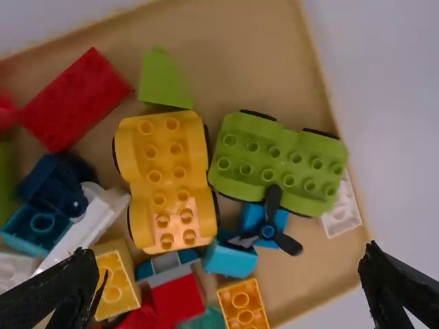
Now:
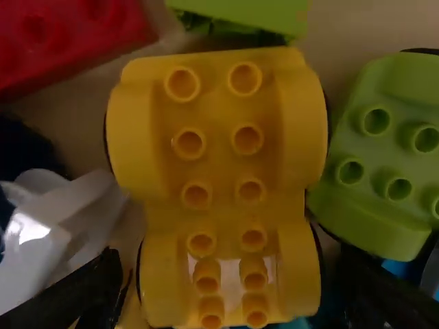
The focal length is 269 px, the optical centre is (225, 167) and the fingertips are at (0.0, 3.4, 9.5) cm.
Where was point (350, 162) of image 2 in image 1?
[222, 158]
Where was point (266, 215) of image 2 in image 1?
[190, 185]
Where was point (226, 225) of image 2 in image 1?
[172, 191]
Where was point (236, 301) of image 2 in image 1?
[178, 233]
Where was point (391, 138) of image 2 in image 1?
[238, 147]
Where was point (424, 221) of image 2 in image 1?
[260, 182]
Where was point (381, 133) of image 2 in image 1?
[234, 145]
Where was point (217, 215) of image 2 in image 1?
[165, 186]
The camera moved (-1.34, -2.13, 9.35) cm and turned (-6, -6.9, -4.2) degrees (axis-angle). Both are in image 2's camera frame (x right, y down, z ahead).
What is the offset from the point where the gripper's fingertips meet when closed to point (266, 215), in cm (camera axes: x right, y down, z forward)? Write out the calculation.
Same point in image 1: (190, 185)
Lens distortion: small
Without the rotation = (190, 185) rotated by (6, 6.9, 4.2) degrees = (222, 155)
Parallax in y = 155 - 215 = -60 px
Pixels from centre = 155 - 167 = -12 px
Depth = (focal length * move down - pixels from centre * move ahead) / parallax = (269 * (-2.13) - (-12) * 9.35) / (-60) = (-572.97 - (-112.2)) / (-60) = -460.77 / (-60) = 7.7 cm
Right of the camera = (x - centre x) * depth / focal length = (266 - 225) * 7.7 / 269 = 1.2 cm
Down from the camera = (y - centre y) * depth / focal length = (215 - 167) * 7.7 / 269 = 1.4 cm
From the fingertips = (right, down, depth) - fingertips = (1.2, 1.4, 7.7) - (0.0, 3.4, 9.5) = (1.2, -2.0, -1.8) cm
Between the fingers? no
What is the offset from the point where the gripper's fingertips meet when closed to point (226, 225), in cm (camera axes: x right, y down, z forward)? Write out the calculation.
Same point in image 1: (172, 191)
Lens distortion: small
Without the rotation = (172, 191) rotated by (6, 6.9, 4.2) degrees = (205, 160)
Parallax in y = 160 - 225 = -65 px
Pixels from centre = 160 - 167 = -7 px
Depth = (focal length * move down - pixels from centre * move ahead) / parallax = (269 * (-2.13) - (-7) * 9.35) / (-65) = (-572.97 - (-65.45)) / (-65) = -507.52 / (-65) = 7.8 cm
Right of the camera = (x - centre x) * depth / focal length = (226 - 225) * 7.8 / 269 = 0.0 cm
Down from the camera = (y - centre y) * depth / focal length = (225 - 167) * 7.8 / 269 = 1.7 cm
From the fingertips = (right, down, depth) - fingertips = (0.0, 1.7, 7.8) - (0.0, 3.4, 9.5) = (0.0, -1.7, -1.7) cm
Between the fingers? no
